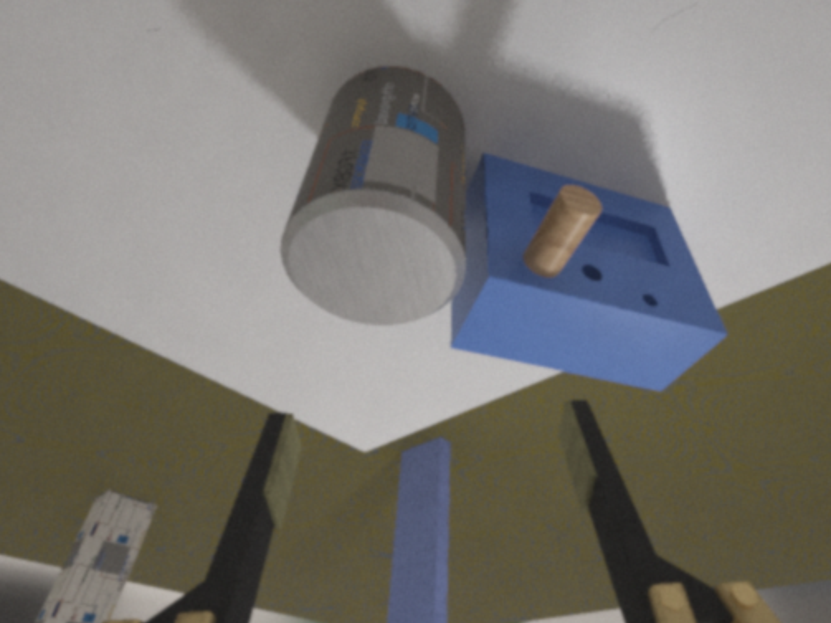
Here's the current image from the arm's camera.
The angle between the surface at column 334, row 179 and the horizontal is 90 degrees.
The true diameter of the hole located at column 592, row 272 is 1.1 cm.
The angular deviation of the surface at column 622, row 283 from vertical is 0 degrees.
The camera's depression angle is 40 degrees.
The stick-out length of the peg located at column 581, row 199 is 3.8 cm.
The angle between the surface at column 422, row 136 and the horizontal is 90 degrees.
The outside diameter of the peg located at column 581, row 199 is 1.9 cm.
